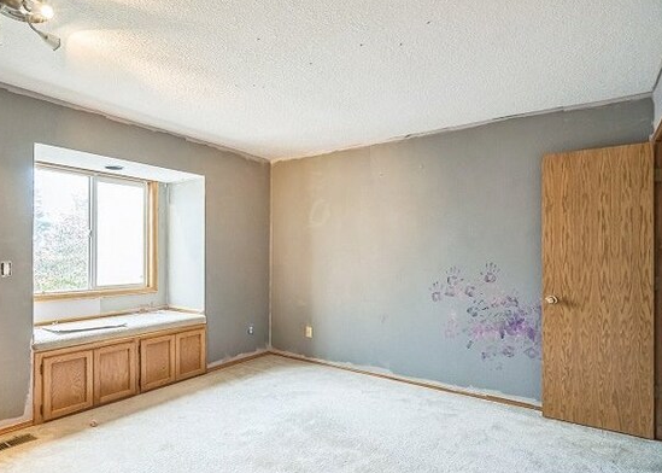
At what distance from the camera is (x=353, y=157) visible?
435 cm

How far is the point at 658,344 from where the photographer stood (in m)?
2.68

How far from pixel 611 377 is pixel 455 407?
1.11 metres

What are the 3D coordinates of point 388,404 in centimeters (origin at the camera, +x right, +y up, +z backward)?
(47, -136, -328)

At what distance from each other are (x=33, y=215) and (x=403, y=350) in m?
3.26

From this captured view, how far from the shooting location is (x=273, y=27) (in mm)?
2101

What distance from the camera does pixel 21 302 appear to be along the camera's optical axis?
2.92m

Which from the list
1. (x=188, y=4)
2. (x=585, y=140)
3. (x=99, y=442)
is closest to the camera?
(x=188, y=4)

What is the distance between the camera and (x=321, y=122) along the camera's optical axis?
11.8 feet

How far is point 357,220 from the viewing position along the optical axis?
14.1ft

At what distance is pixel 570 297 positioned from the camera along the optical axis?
2952 mm

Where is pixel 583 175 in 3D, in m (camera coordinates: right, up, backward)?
(1.80, 0.43, -2.95)

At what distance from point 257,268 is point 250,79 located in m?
2.55

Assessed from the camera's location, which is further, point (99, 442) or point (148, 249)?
point (148, 249)

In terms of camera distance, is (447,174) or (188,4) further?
(447,174)

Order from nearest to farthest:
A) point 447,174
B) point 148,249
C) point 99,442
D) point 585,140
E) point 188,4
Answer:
1. point 188,4
2. point 99,442
3. point 585,140
4. point 447,174
5. point 148,249

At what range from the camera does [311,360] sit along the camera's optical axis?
15.1 feet

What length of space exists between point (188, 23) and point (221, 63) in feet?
1.38

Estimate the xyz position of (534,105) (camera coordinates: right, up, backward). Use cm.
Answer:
(157, 100, -319)

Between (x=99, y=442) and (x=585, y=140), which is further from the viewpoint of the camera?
(x=585, y=140)

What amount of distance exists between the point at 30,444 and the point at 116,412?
61cm

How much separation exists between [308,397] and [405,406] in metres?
0.81

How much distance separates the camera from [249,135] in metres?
4.01
